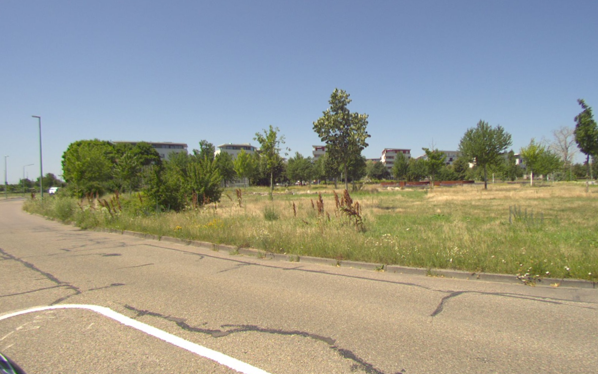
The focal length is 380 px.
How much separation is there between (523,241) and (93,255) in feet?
33.5

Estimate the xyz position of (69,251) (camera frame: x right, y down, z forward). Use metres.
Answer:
(-6.17, 1.68, 10.50)

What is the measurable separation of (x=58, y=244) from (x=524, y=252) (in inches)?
503

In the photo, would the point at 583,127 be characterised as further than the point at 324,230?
Yes

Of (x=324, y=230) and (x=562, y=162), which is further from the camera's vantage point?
(x=562, y=162)

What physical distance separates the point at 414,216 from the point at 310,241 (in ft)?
23.7

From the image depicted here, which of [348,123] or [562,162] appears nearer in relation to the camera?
[348,123]

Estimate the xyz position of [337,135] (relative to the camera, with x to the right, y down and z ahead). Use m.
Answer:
(1.95, -2.49, 18.74)

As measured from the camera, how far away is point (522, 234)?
361 inches

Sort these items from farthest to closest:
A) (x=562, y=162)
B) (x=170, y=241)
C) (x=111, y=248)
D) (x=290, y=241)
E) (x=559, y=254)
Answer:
(x=562, y=162) → (x=170, y=241) → (x=111, y=248) → (x=290, y=241) → (x=559, y=254)

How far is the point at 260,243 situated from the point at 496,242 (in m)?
5.46

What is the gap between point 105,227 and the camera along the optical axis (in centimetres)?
1580

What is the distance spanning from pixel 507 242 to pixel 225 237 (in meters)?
6.92

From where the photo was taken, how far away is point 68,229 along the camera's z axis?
17888mm

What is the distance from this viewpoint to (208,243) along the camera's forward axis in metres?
10.5

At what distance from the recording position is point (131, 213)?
18813mm

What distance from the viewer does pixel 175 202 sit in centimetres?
1804

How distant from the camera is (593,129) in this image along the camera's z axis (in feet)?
81.0

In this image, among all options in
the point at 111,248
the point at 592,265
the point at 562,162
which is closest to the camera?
the point at 592,265

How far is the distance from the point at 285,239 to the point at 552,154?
7417 centimetres

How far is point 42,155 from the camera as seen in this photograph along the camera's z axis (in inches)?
1420

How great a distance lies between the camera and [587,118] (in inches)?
1015

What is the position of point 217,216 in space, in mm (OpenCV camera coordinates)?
(-3203, 1142, 15085)
